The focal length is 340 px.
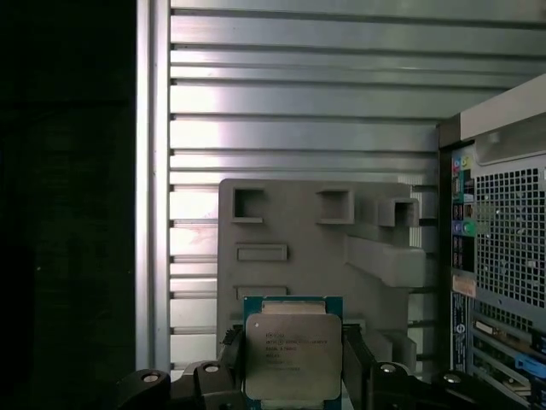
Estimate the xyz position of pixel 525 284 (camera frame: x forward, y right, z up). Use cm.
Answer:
(28.2, 21.4, -6.3)

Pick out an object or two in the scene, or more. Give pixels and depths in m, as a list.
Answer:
- grey moulded fixture (299,248): 0.379 m
- cpu (292,357): 0.148 m

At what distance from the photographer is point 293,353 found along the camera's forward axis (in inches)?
5.84

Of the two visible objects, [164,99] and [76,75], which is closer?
[164,99]

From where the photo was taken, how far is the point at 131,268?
3.863 feet

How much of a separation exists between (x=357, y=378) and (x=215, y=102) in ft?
1.083

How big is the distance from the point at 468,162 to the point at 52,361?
1401 mm

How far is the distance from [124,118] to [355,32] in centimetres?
100.5

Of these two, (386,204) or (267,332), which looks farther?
(386,204)

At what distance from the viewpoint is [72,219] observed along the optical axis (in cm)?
117.5

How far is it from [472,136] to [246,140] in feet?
0.752

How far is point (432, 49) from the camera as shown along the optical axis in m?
0.397

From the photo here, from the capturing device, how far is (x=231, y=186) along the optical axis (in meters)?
0.337

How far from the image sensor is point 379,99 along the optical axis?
39.2 centimetres

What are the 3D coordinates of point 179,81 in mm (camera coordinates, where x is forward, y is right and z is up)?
(381, -105, 145)

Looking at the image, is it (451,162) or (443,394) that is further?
(451,162)

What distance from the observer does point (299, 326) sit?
0.150m

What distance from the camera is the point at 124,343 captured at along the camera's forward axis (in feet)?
3.862
